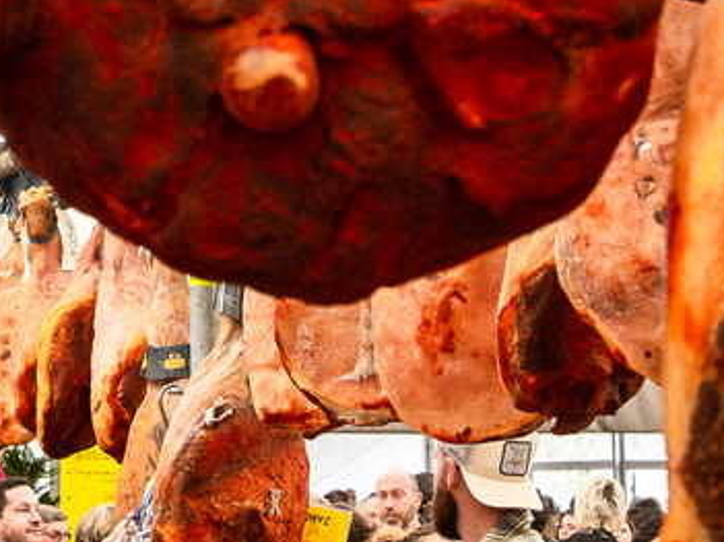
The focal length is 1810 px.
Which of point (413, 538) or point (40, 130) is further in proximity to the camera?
point (413, 538)

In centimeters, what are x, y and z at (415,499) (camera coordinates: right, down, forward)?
(24, 110, 892)

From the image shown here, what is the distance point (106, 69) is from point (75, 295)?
299cm

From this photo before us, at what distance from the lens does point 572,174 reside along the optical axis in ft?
3.45

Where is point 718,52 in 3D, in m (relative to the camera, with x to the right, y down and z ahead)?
(0.19, -0.12, 1.03)

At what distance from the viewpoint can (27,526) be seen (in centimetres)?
671

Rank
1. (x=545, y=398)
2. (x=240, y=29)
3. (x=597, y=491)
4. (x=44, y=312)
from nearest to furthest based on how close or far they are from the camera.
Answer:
(x=240, y=29) < (x=545, y=398) < (x=44, y=312) < (x=597, y=491)

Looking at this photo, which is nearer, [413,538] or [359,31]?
[359,31]

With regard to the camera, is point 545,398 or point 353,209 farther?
point 545,398

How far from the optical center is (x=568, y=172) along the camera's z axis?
105cm

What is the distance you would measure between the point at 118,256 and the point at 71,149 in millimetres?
2649

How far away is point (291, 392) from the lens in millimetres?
2817

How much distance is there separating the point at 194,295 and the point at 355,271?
2.18 metres

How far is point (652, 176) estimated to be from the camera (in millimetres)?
1912

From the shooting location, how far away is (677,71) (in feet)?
6.81

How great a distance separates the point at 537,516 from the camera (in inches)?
200

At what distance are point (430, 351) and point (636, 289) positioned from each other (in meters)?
0.61

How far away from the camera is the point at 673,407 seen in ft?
3.28

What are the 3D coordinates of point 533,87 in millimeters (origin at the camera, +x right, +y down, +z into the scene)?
(90, -99, 1008)

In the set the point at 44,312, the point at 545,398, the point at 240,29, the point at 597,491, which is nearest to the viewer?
the point at 240,29

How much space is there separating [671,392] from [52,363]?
9.67 feet

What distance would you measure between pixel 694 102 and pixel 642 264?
2.73 feet

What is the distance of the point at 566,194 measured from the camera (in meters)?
1.06
